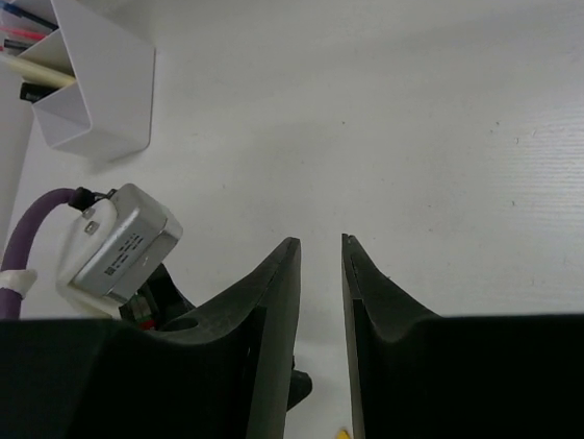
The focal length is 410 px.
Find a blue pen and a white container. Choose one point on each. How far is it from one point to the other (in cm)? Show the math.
Blue pen: pixel (26, 14), depth ≈ 44.7 cm
White container: pixel (96, 118), depth ≈ 42.7 cm
Offset in the image plane ≈ 14.8 cm
Depth offset = 44.7 − 42.7 = 2.0 cm
Distance = √(offset in the image plane² + depth offset²) = √(14.8² + 2.0²) = 14.9 cm
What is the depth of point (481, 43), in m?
0.311
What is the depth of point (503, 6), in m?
0.308
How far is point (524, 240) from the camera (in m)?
0.269
